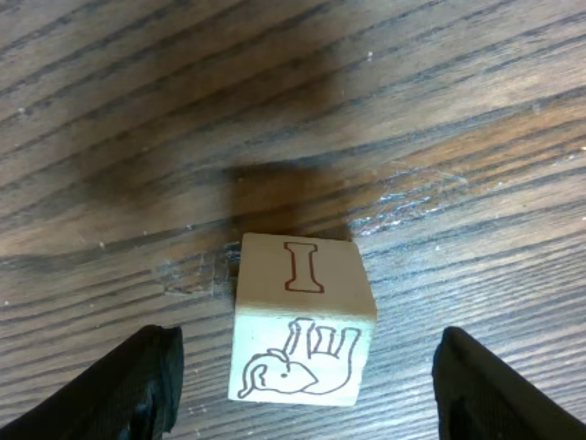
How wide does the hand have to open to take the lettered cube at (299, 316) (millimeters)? 30 millimeters
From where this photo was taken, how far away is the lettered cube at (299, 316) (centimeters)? 9.3 centimeters
